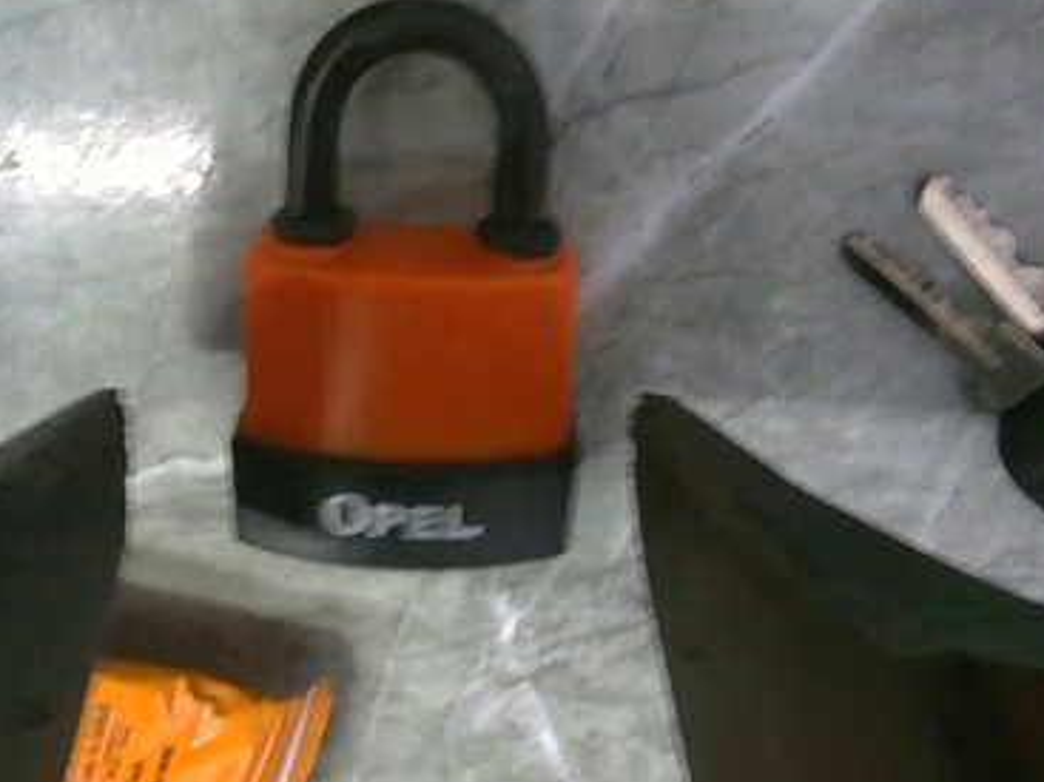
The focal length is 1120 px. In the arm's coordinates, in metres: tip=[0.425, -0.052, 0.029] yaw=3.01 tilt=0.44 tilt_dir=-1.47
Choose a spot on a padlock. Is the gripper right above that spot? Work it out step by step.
Padlock: at (408, 422)
Spot straight below the gripper: (379, 414)
Gap right in the image ≈ 0.004 m
Gap up in the image ≈ 0.005 m
Image right, in the arm's axes = (cos(yaw), sin(yaw)) = (cos(3.01), sin(3.01)) = (-0.991, 0.131)
Image up, in the arm's axes = (-sin(yaw), cos(yaw)) = (-0.131, -0.991)
Move = gap right × image right + gap up × image up = 0.004 × (-0.991, 0.131) + 0.005 × (-0.131, -0.991) = (-0.005, -0.004) m
New position = tip + move = (0.425, -0.052) + (-0.005, -0.004) = (0.420, -0.056) m
Distance to move = √((-0.005)² + (-0.004)²) = 0.006 m
Lined up (within 0.02 m)? 0.006 < 0.02, so yes
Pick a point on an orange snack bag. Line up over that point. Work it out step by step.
Orange snack bag: at (186, 777)
Spot straight below the gripper: (379, 414)
Gap right in the image ≈ -0.032 m
Gap up in the image ≈ -0.068 m
Image right, in the arm's axes = (cos(yaw), sin(yaw)) = (cos(3.01), sin(3.01)) = (-0.991, 0.131)
Image up, in the arm's axes = (-sin(yaw), cos(yaw)) = (-0.131, -0.991)
Move = gap right × image right + gap up × image up = -0.032 × (-0.991, 0.131) + (-0.068) × (-0.131, -0.991) = (0.041, 0.063) m
New position = tip + move = (0.425, -0.052) + (0.041, 0.063) = (0.466, 0.011) m
Distance to move = √(0.041² + 0.063²) = 0.075 m
Lined up before the move (within 0.02 m)? 0.075 ≥ 0.02, so no
